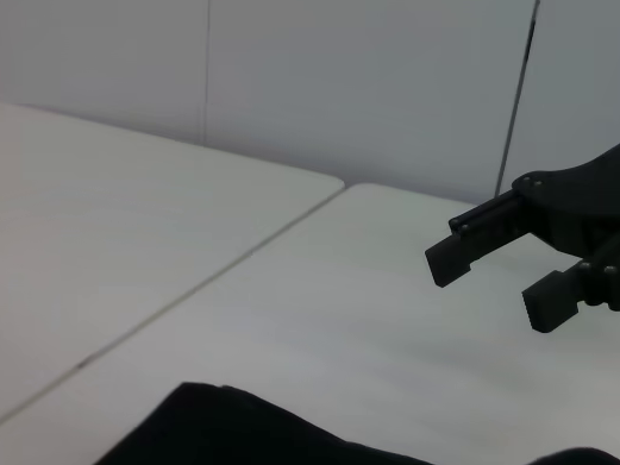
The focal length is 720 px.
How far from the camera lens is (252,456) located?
14.87 inches

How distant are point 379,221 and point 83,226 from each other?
28.6 centimetres

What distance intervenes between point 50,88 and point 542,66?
2.106 ft

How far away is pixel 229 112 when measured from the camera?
0.911m

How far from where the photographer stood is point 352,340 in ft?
1.685

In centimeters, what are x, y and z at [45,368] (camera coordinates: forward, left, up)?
(44.8, 16.5, -8.5)

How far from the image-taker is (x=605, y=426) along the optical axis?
1.473ft

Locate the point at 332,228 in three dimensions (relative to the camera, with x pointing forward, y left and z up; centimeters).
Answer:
(70.5, -2.2, 0.3)

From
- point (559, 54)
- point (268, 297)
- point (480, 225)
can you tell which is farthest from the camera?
point (559, 54)

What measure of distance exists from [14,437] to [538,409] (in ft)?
1.014

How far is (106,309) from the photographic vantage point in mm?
520

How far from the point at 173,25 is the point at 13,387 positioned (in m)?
0.585

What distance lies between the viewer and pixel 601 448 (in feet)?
1.408

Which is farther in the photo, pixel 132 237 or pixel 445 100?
pixel 445 100

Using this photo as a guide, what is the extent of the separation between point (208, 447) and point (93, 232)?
1.046ft

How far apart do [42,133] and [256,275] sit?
45.4cm

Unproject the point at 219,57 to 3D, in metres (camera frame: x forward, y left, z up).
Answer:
(0.889, 0.111, 0.215)

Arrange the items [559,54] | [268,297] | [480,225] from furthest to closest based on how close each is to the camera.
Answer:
[559,54] > [268,297] > [480,225]

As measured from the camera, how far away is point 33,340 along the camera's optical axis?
0.475m

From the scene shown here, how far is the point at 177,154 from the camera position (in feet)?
2.898

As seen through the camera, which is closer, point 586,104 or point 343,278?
point 343,278

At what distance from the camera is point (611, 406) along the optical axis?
0.470 meters

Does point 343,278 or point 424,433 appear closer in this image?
point 424,433
